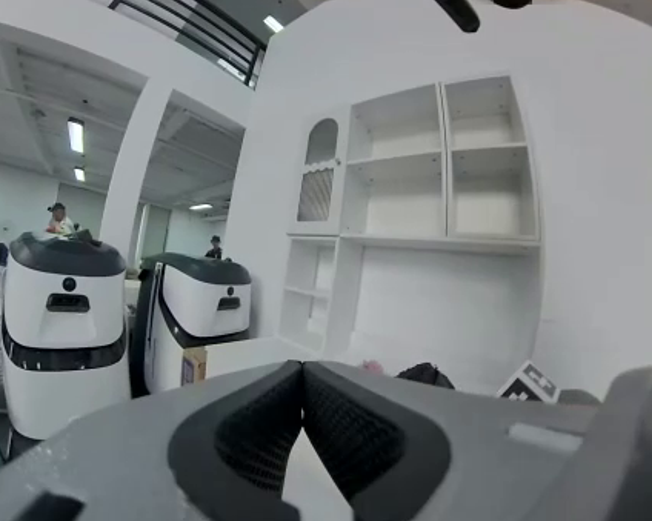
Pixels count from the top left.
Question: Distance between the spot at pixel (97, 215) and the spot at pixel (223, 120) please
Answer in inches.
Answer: Roughly 224.9 inches in a straight line.

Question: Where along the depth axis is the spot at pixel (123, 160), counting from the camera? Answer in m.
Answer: It's roughly 1.178 meters from the lens.

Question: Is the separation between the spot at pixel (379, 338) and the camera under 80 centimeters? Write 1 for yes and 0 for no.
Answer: 0

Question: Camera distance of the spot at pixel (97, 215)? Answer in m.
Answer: Roughly 4.414 meters from the viewpoint.

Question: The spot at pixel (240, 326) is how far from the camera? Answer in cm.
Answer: It's about 132.1 centimeters away.

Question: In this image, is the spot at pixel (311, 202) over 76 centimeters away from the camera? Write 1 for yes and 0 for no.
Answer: 1

